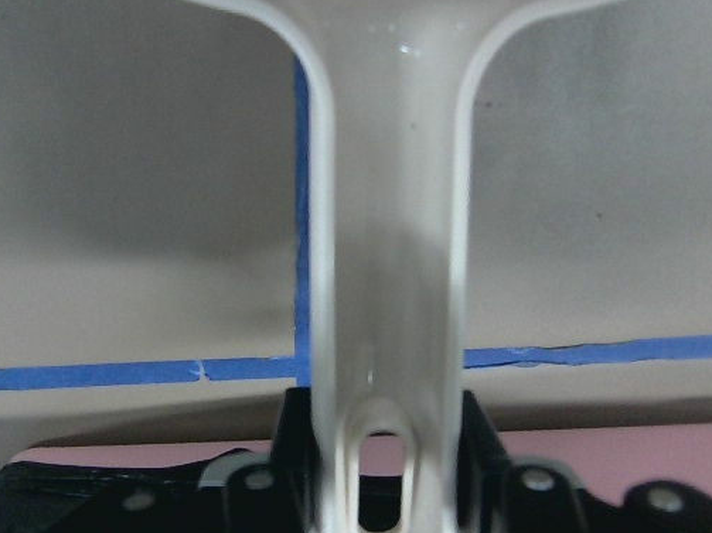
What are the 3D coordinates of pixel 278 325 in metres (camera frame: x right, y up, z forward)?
(-0.024, -0.018, 0.203)

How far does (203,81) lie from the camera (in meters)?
0.167

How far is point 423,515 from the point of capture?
144mm

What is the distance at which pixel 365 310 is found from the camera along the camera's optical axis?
14.5cm

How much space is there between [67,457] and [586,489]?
6.56 inches

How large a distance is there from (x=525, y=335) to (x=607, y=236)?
41mm

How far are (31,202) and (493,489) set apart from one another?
0.462 ft

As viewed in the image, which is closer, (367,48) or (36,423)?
(367,48)

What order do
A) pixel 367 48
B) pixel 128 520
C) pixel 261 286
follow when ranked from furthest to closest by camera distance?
pixel 261 286 → pixel 367 48 → pixel 128 520

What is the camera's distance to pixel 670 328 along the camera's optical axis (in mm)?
223

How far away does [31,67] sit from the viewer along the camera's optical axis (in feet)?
0.531

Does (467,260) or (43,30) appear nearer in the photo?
(43,30)

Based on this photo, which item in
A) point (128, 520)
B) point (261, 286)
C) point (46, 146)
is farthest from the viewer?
point (261, 286)

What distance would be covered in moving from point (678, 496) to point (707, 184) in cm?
12.5

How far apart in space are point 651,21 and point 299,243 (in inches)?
4.38

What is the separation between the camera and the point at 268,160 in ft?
0.582

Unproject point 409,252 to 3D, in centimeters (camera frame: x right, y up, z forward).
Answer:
(1.2, 0.3, 14.3)

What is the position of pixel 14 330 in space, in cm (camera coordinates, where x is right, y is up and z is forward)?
(-10.3, -1.9, 19.3)

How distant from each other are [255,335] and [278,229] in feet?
0.123

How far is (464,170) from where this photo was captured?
14.0 cm

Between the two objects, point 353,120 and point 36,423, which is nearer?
point 353,120

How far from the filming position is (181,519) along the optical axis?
0.100 meters

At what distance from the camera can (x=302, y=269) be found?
194mm
